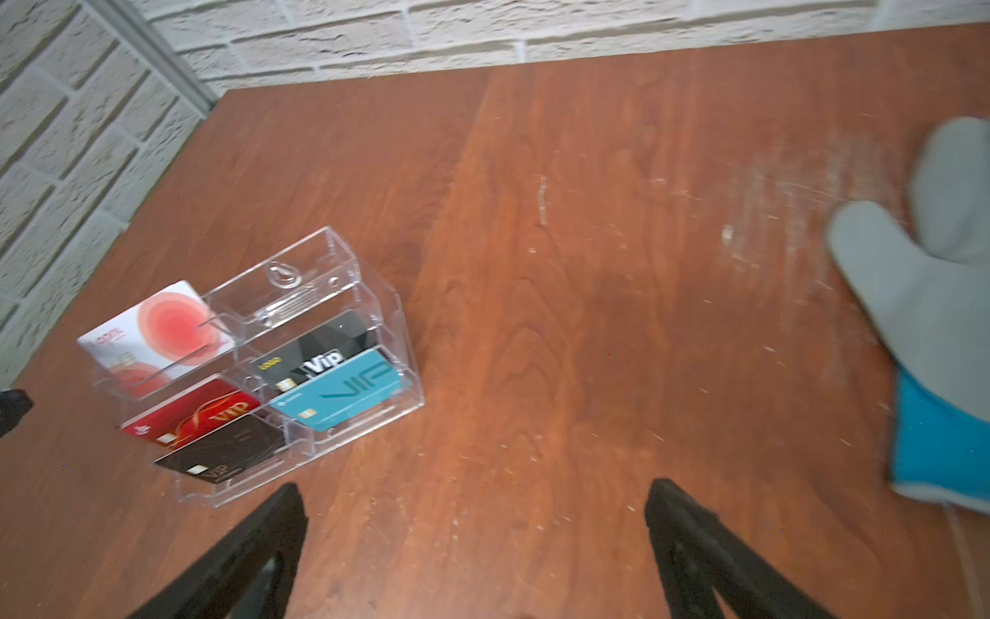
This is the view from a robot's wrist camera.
**The red card @ (211,403): move left or right to align with the gripper? Return JSON.**
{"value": "right"}

**With the red card @ (211,403) as the goal, is the required motion of the teal credit card @ (362,381) to the left or to the right in the image? Return JSON.**
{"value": "left"}

